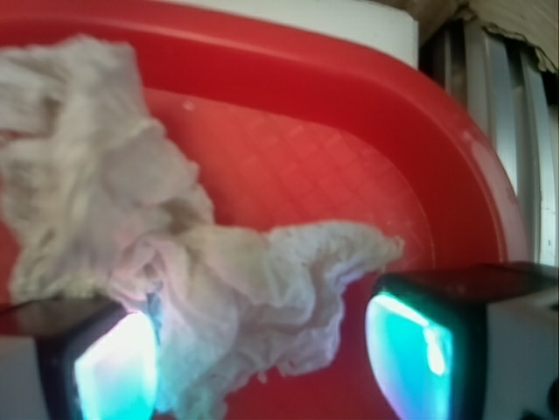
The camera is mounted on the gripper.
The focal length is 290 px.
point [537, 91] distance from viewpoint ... 9 cm
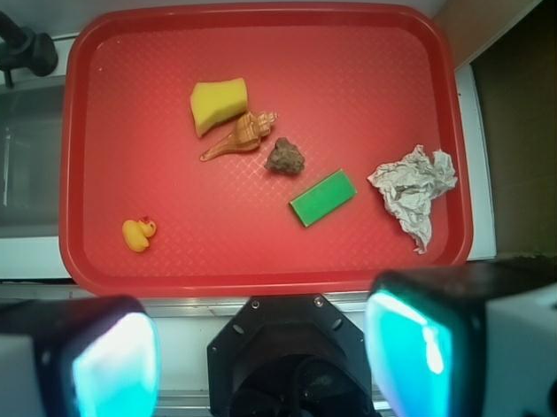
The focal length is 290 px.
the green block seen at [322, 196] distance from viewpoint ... 28 cm
